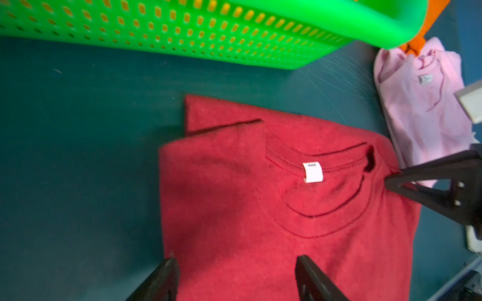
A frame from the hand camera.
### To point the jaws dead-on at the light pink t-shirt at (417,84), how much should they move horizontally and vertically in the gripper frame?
28.7 cm right; 6.3 cm up

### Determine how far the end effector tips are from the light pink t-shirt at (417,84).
37.2 cm

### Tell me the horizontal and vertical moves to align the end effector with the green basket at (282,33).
3.0 cm right; 10.6 cm up

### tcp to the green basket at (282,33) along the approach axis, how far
7.8 cm

